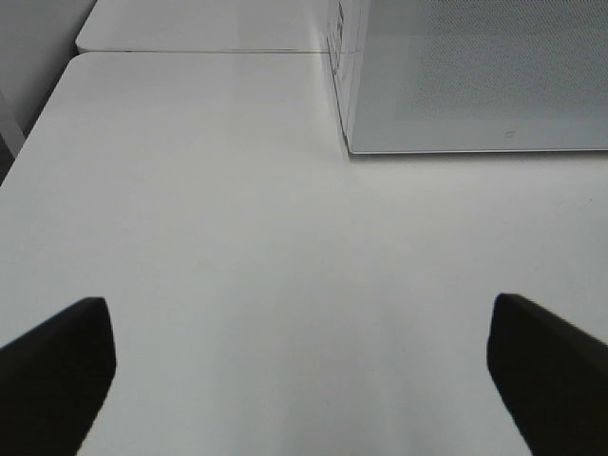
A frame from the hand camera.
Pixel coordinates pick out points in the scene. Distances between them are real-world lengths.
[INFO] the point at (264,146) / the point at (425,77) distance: 18.9 centimeters
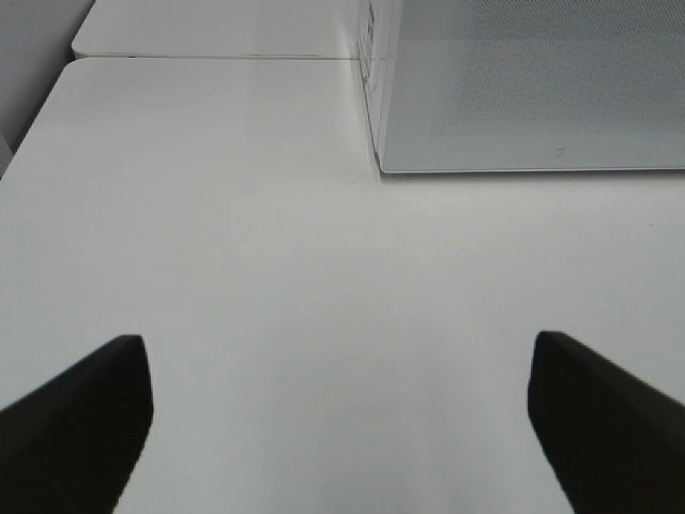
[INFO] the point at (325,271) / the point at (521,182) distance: 22.6 centimeters
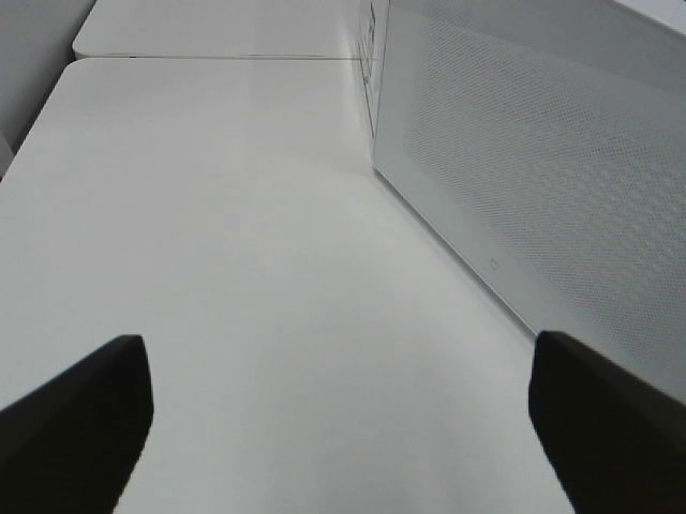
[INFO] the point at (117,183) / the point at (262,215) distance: 15.2 centimeters
